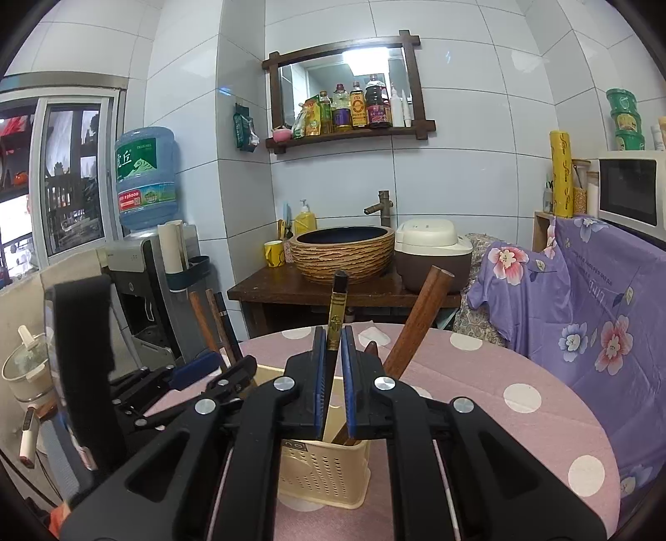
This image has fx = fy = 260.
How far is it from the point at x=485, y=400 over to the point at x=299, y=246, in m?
roughly 0.684 metres
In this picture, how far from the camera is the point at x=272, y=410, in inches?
Roughly 2.5 inches.
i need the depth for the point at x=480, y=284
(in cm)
Around 66.3 centimetres.
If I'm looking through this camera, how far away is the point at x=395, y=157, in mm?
I'd say 1028 millimetres.
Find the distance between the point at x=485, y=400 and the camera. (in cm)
The depth is 30.5 centimetres.
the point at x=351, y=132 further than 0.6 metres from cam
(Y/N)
Y.
